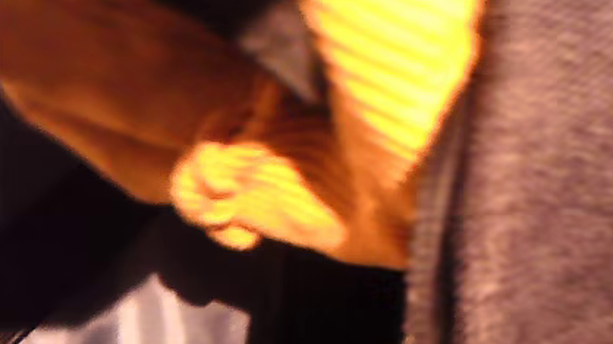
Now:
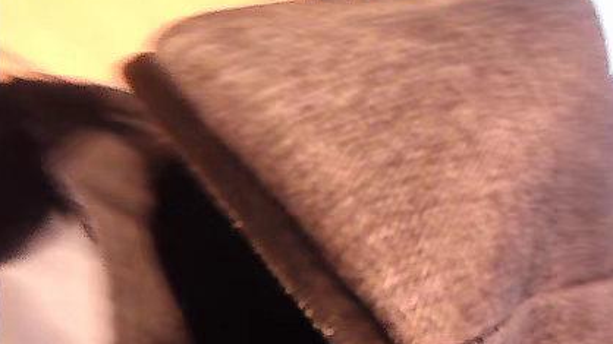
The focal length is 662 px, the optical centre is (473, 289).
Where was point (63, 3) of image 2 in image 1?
out of view
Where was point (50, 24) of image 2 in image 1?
out of view
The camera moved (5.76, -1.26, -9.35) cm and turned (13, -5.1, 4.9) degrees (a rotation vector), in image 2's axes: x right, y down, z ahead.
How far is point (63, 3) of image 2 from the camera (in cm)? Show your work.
Match in image 1: out of view, so can't triangulate
Depth by eye ≈ 45.0 cm
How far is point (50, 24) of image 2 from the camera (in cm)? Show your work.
Match in image 1: out of view, so can't triangulate
Depth by eye ≈ 44.1 cm
